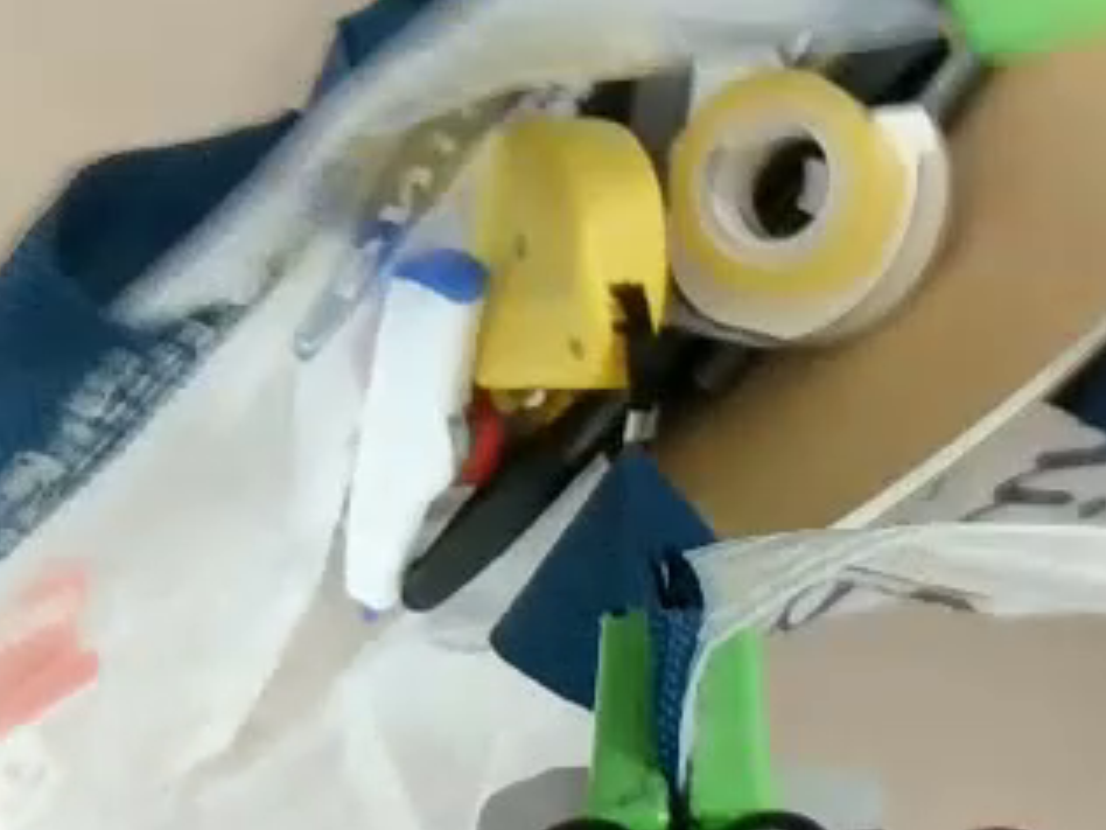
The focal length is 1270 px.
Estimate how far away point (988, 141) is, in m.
0.278
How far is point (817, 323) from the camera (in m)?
0.276
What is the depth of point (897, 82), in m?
0.281
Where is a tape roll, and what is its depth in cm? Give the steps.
Location: (806, 194)
Edges: (670, 206), (946, 206)
Apparent size = 946 - 670 = 276 px
True size ≈ 6.2 cm
Depth = focal length · true size / apparent size = 1270 · 6.2 / 276 = 28.5 cm
